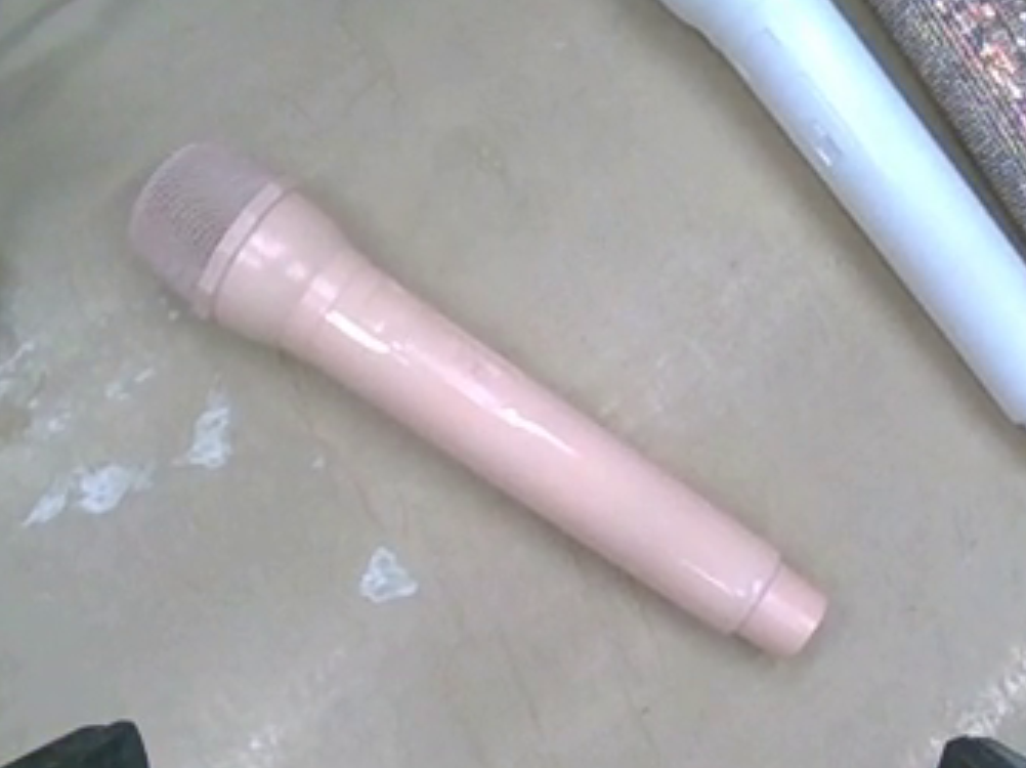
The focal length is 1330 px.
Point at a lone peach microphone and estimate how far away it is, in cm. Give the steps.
Position in the image: (468, 394)
Edge pixels: (144, 184), (816, 632)
Size in the image = sqrt((816 - 144)**2 + (632 - 184)**2) = 808 px
Actual size ~ 23.3 cm
Distance = focal length * actual size / size in the image = 1330 * 23.3 / 808 = 38.4 cm
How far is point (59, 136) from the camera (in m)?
0.41
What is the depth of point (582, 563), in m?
0.42
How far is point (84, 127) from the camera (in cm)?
41.4
